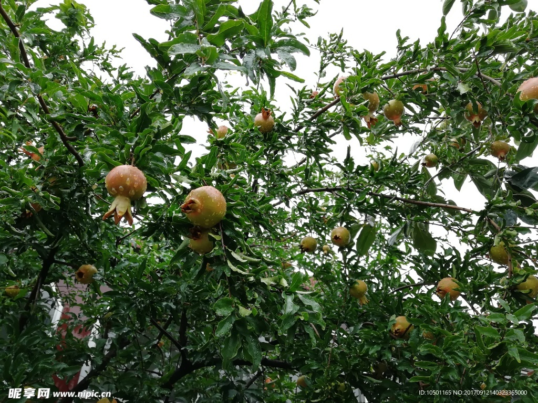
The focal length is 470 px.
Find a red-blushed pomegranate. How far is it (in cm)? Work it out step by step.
Position in the image: (124, 191)
Edge pixels: (116, 223), (130, 165)
Apparent span = √((130 − 116)² + (223 − 165)²) = 60 px
Real span ≈ 10.3 cm
Depth = focal length × real span / apparent span = 470 × 10.3 / 60 = 80.7 cm
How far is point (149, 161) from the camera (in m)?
0.89
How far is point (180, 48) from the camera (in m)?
0.80
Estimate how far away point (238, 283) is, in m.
0.87
